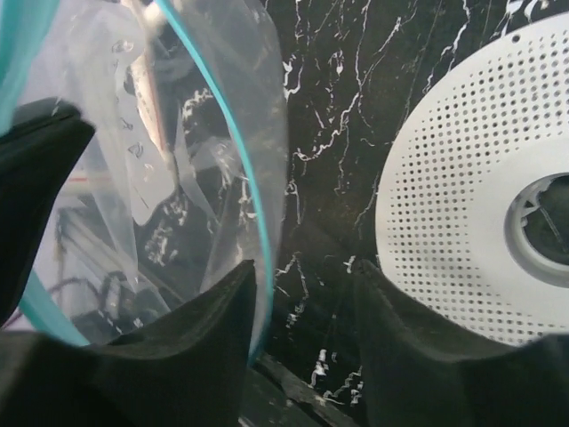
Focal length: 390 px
Looking at this photo, what's the depth of the spot at (136, 317)? Answer in a sentence.
The spot at (136, 317) lies at roughly 0.557 m from the camera.
depth from camera for the spot at (422, 188)
Answer in a sentence.
As far as I can tell, the spot at (422, 188) is 0.213 m from the camera.
In terms of depth, which comes first from the camera: the spot at (220, 399) or the spot at (206, 245)? Answer in a sentence.
In this photo, of the spot at (220, 399) and the spot at (206, 245), the one closer to the camera is the spot at (220, 399).
Tell me which of the spot at (23, 237) and the spot at (372, 133) sits nearer to the lens. Answer in a sentence.
Out of the spot at (23, 237) and the spot at (372, 133), closest to the camera is the spot at (23, 237).
